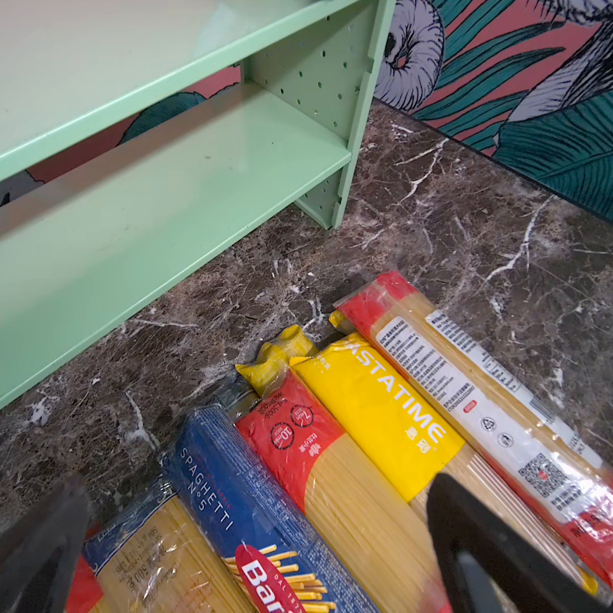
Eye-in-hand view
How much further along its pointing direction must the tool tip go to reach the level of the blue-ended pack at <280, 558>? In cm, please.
7.8 cm

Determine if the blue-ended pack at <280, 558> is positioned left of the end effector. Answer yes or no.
no

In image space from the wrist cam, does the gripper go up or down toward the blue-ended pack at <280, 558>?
down

